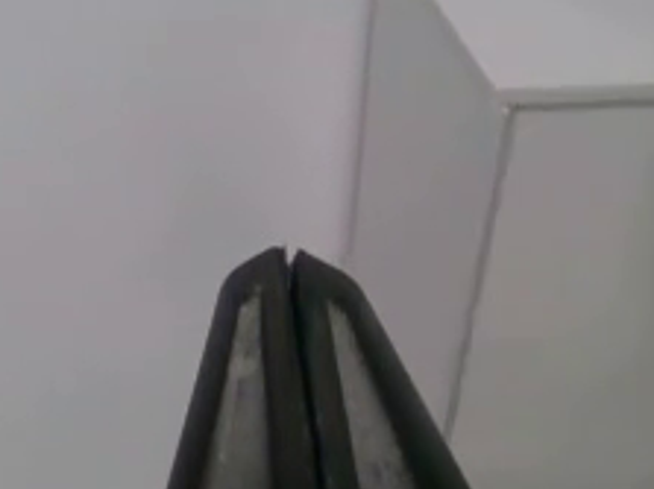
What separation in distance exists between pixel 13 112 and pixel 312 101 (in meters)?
0.23

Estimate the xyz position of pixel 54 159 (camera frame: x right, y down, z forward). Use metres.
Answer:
(-0.221, -0.068, 0.766)

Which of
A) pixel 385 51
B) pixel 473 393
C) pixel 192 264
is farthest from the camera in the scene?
pixel 192 264

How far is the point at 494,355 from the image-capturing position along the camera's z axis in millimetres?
562

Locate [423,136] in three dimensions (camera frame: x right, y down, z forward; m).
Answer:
(0.057, -0.065, 0.615)

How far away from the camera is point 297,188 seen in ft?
2.71

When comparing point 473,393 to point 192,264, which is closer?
point 473,393

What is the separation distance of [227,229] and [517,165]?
15.41 inches

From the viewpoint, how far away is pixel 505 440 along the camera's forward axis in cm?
61.1

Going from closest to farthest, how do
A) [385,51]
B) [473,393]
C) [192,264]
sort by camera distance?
[473,393]
[385,51]
[192,264]

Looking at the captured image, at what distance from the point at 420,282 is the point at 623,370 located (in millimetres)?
133

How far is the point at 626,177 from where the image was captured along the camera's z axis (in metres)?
0.51

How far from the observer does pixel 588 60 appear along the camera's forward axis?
500mm

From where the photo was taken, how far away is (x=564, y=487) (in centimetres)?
65.8

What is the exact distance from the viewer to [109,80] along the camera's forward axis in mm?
737

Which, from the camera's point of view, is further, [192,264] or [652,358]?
[192,264]

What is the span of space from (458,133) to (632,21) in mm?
108

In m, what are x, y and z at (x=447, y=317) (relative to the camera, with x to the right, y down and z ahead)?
(0.069, 0.045, 0.580)

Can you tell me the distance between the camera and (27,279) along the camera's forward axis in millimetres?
830

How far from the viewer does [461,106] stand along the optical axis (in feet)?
1.76

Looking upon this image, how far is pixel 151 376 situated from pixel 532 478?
1.361 ft

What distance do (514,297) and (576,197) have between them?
65 mm

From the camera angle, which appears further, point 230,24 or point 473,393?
point 230,24
